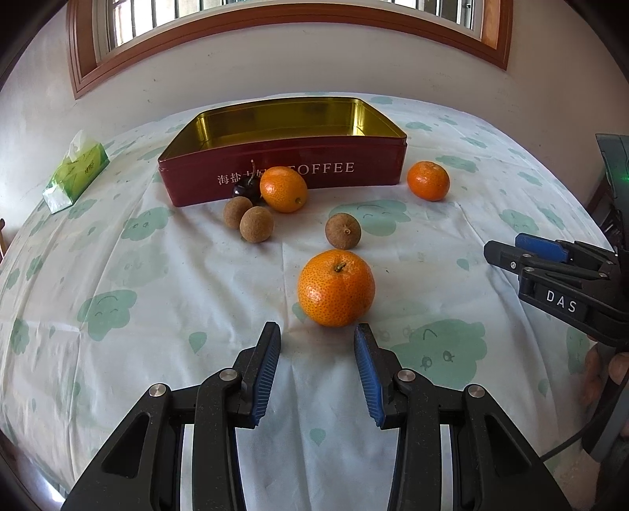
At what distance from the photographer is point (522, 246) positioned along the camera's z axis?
162 millimetres

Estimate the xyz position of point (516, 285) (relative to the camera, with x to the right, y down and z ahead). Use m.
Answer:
(0.164, 0.016, 0.147)

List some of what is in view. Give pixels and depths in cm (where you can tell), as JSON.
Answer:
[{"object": "red toffee tin", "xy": [373, 162], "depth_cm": 20.2}, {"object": "mandarin", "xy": [336, 287], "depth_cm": 11.3}, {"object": "dark cherry", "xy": [246, 190], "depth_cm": 18.3}, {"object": "wood-framed window", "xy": [274, 19]}, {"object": "green tissue pack", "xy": [74, 173]}]

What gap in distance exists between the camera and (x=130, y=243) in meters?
0.175

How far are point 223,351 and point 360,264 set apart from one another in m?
0.088

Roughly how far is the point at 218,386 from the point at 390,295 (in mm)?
112

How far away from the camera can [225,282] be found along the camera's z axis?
150 mm

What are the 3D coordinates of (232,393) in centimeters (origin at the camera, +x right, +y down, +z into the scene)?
(-2.8, 4.3, 7.0)

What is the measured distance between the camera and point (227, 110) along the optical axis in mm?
280

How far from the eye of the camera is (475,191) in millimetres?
228

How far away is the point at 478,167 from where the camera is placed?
0.274 metres

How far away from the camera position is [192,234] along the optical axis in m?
0.179

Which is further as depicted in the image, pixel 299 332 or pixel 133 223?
pixel 133 223

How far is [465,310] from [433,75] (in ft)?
2.598

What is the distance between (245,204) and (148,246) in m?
0.097

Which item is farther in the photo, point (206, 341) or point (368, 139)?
point (368, 139)

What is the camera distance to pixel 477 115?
610 mm

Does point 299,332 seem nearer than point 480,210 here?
Yes
